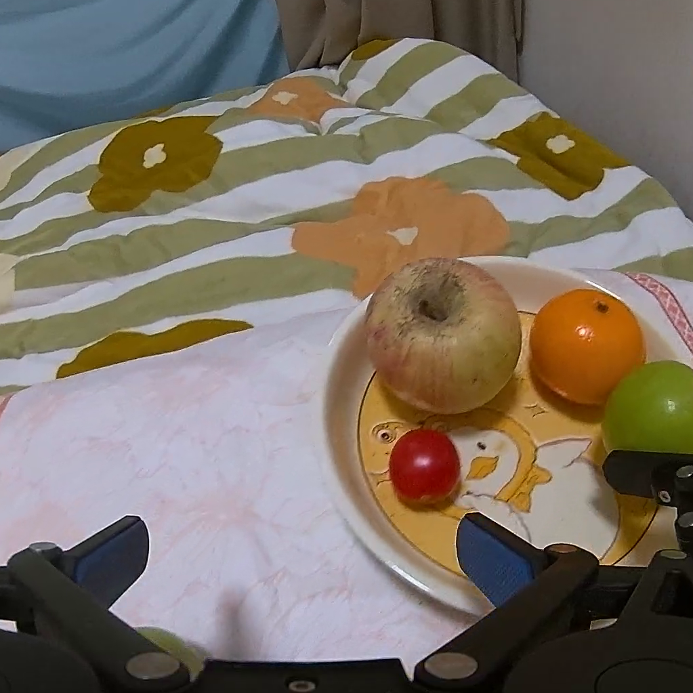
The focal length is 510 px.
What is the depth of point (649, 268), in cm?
49.5
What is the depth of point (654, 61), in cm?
62.4
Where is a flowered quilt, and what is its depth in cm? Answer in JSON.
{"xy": [184, 224], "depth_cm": 68.7}
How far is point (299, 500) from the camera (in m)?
0.24
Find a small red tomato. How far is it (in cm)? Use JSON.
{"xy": [425, 466], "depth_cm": 20.7}
